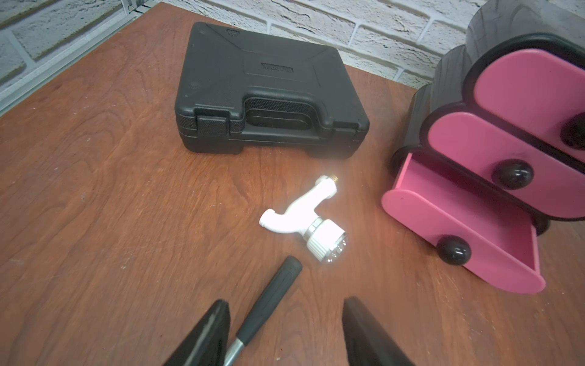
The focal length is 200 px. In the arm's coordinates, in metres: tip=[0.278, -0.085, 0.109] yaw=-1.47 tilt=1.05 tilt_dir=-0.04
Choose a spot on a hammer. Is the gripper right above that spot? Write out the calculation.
Hammer: pixel (271, 294)
Where the gripper would land: (261, 313)
Offset right in the picture ≈ 0.008 m
Offset up in the picture ≈ 0.013 m
Picture right, in the arm's axes = (cos(yaw), sin(yaw)) = (cos(-1.47), sin(-1.47)) = (0.101, -0.995)
Picture up, in the arm's axes = (-sin(yaw), cos(yaw)) = (0.995, 0.101)
Move = offset right · picture right + offset up · picture up = 0.008 · (0.101, -0.995) + 0.013 · (0.995, 0.101) = (0.014, -0.007) m
New position = tip + move = (0.278, -0.085) + (0.014, -0.007) = (0.292, -0.092) m
Length of the move = √(0.014² + (-0.007)²) = 0.016 m
Lined up (within 0.02 m)? 0.016 < 0.02, so yes
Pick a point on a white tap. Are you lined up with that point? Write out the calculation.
White tap: pixel (304, 219)
Where the gripper would land: (261, 313)
Offset right in the picture ≈ 0.038 m
Offset up in the picture ≈ 0.080 m
Picture right, in the arm's axes = (cos(yaw), sin(yaw)) = (cos(-1.47), sin(-1.47)) = (0.101, -0.995)
Picture up, in the arm's axes = (-sin(yaw), cos(yaw)) = (0.995, 0.101)
Move = offset right · picture right + offset up · picture up = 0.038 · (0.101, -0.995) + 0.080 · (0.995, 0.101) = (0.083, -0.030) m
New position = tip + move = (0.278, -0.085) + (0.083, -0.030) = (0.361, -0.115) m
Length of the move = √(0.083² + (-0.030)²) = 0.088 m
Lined up (within 0.02 m)? 0.088 ≥ 0.02, so no
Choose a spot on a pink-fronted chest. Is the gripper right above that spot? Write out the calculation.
Pink-fronted chest: pixel (522, 94)
Where the gripper would land: (261, 313)
Offset right in the picture ≈ 0.200 m
Offset up in the picture ≈ 0.152 m
Picture right, in the arm's axes = (cos(yaw), sin(yaw)) = (cos(-1.47), sin(-1.47)) = (0.101, -0.995)
Picture up, in the arm's axes = (-sin(yaw), cos(yaw)) = (0.995, 0.101)
Move = offset right · picture right + offset up · picture up = 0.200 · (0.101, -0.995) + 0.152 · (0.995, 0.101) = (0.171, -0.184) m
New position = tip + move = (0.278, -0.085) + (0.171, -0.184) = (0.449, -0.269) m
Length of the move = √(0.171² + (-0.184)²) = 0.251 m
Lined up (within 0.02 m)? 0.251 ≥ 0.02, so no
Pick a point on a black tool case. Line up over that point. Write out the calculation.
Black tool case: pixel (269, 85)
Where the gripper would land: (261, 313)
Offset right in the picture ≈ -0.012 m (as if seen from straight overhead; perspective puts the point's pixel right of the landing spot)
Offset up in the picture ≈ 0.225 m
Picture right, in the arm's axes = (cos(yaw), sin(yaw)) = (cos(-1.47), sin(-1.47)) = (0.101, -0.995)
Picture up, in the arm's axes = (-sin(yaw), cos(yaw)) = (0.995, 0.101)
Move = offset right · picture right + offset up · picture up = -0.012 · (0.101, -0.995) + 0.225 · (0.995, 0.101) = (0.223, 0.035) m
New position = tip + move = (0.278, -0.085) + (0.223, 0.035) = (0.501, -0.050) m
Length of the move = √(0.223² + 0.035²) = 0.226 m
Lined up before moving (within 0.02 m)? 0.226 ≥ 0.02, so no
